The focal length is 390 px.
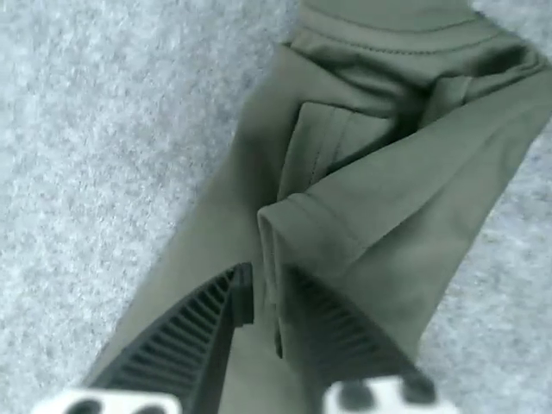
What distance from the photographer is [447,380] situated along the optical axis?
17.2 cm

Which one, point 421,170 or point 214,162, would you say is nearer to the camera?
point 421,170

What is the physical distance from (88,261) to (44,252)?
0.99 inches

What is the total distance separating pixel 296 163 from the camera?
0.144 metres

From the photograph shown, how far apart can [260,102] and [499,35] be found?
8.6 cm

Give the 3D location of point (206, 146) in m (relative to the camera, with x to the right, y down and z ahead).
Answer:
(-0.032, -0.029, 0.183)

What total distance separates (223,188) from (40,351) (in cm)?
13.9

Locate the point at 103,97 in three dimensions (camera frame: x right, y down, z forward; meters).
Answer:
(-0.083, -0.054, 0.189)

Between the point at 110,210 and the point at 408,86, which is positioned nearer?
the point at 408,86

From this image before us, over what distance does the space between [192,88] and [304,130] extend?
0.069 m

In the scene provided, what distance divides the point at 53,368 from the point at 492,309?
0.217 metres

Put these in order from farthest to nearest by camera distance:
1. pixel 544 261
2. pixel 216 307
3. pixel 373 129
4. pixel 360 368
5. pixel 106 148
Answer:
pixel 106 148 > pixel 544 261 > pixel 373 129 > pixel 216 307 > pixel 360 368

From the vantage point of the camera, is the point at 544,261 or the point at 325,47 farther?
the point at 544,261

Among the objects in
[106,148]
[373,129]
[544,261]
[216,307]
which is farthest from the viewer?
[106,148]

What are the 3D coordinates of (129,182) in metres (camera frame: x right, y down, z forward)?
(-0.071, -0.012, 0.191)

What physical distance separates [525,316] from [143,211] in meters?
0.178

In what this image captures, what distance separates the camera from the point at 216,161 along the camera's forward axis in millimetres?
183

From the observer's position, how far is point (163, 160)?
187mm

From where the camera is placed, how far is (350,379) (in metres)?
0.081

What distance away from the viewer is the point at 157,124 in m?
0.186

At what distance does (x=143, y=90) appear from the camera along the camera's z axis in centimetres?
18.6

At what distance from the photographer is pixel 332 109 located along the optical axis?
0.453ft

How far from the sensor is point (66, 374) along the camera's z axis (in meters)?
0.204
